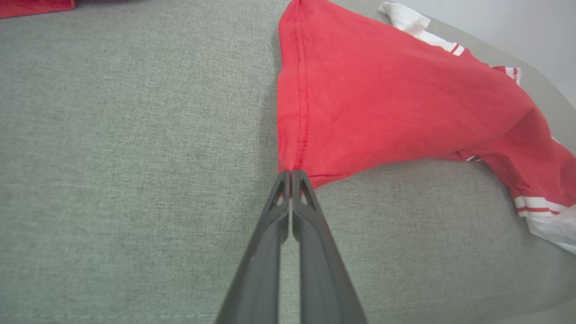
Input: If you measured straight from the point at column 110, row 213 to the point at column 471, row 239 with a ruler, what would you get?
Output: 25.3 centimeters
Input: Could you estimate how far the point at column 139, row 50 is from the camera?
Output: 14.8 centimeters
Input: please estimate depth for the point at column 110, row 213
Output: 10.8 centimeters
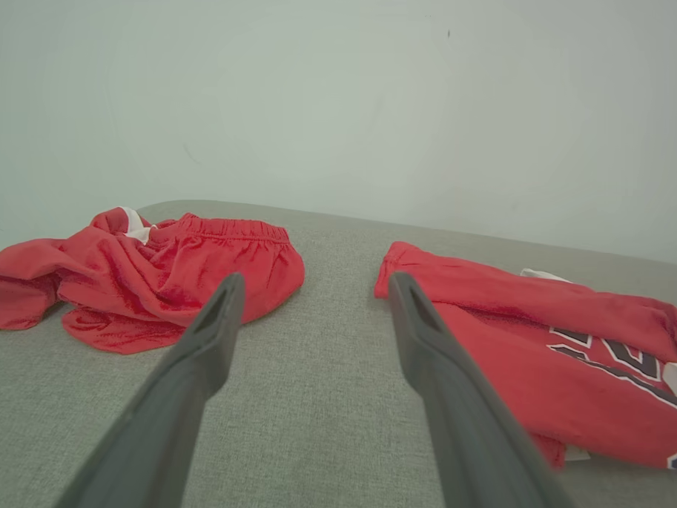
Input: If you measured straight from the point at column 285, row 251 to the point at column 301, row 417 with a ruler, what would you get?
Output: 14.2 centimeters
Input: Could you estimate how far the point at column 668, row 27 is from the camera?
Output: 52.8 centimeters
Input: please estimate depth for the point at column 436, row 56
Output: 55.9 centimeters
